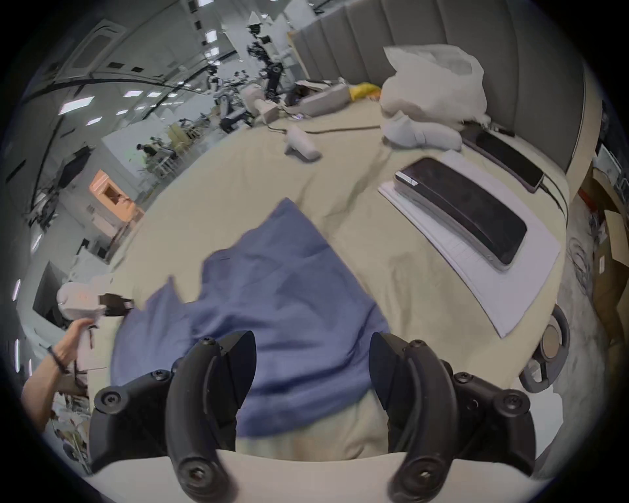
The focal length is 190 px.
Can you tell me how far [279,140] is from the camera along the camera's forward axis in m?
0.41

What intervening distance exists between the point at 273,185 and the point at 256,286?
184 mm

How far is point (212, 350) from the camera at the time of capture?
0.222ft

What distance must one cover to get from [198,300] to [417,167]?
33.7 centimetres

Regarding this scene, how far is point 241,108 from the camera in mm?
2773

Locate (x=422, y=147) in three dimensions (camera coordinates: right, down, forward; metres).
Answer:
(0.166, -0.160, 0.226)

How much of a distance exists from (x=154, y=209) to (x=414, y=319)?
1.03m

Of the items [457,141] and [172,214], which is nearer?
[457,141]

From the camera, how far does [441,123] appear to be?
0.25 m

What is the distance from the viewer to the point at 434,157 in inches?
8.16

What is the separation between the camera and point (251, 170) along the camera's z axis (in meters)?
0.37

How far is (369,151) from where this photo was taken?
0.848ft

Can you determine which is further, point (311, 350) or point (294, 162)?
point (294, 162)

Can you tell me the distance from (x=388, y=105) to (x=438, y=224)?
1.076 ft

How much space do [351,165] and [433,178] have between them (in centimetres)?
12.2

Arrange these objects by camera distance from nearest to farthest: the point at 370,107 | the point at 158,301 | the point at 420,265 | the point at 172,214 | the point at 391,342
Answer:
1. the point at 391,342
2. the point at 420,265
3. the point at 158,301
4. the point at 370,107
5. the point at 172,214

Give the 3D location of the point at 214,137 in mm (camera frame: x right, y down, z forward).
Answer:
(-2655, -3043, 3859)

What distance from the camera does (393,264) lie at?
6.12 inches

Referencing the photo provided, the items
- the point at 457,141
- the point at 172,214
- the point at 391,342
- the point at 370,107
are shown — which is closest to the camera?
the point at 391,342

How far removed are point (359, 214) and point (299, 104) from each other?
1.422 ft

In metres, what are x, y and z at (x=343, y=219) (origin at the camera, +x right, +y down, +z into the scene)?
(0.032, -0.036, 0.204)

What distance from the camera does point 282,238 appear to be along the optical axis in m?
0.22
